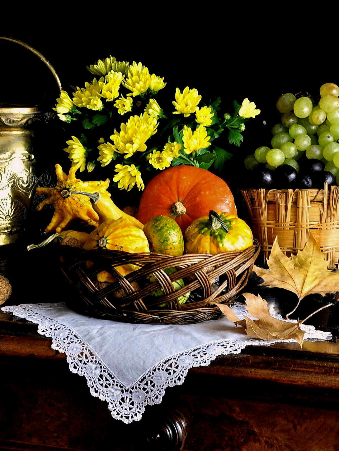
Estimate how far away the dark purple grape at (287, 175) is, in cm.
187.4
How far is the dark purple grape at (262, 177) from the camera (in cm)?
187.7
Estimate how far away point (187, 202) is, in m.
1.857
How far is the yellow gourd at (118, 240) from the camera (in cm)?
178.0
